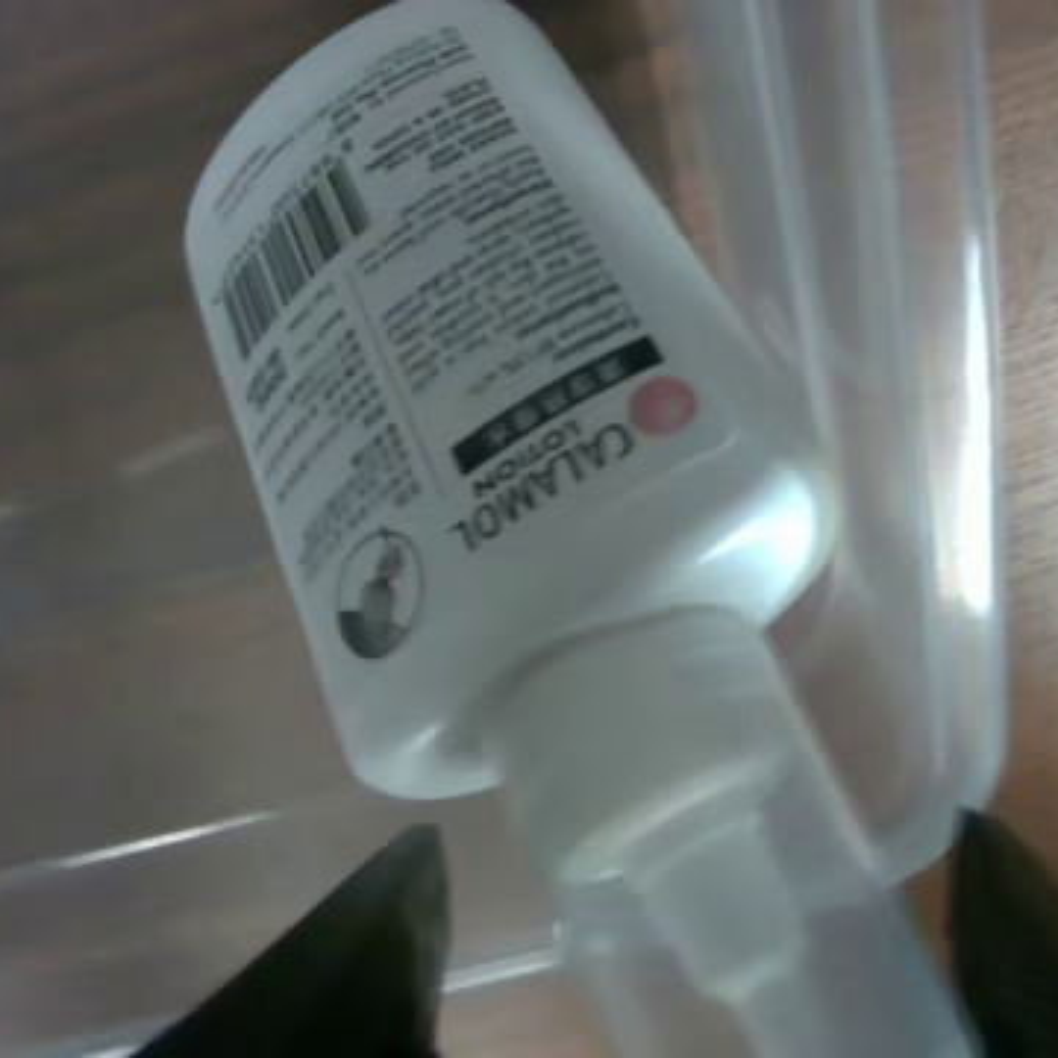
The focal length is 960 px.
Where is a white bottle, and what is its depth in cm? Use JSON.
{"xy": [524, 427], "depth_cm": 9.3}
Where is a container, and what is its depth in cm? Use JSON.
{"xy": [54, 809], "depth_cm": 21.5}
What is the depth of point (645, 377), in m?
0.092
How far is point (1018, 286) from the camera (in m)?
0.177
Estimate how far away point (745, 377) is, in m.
0.094
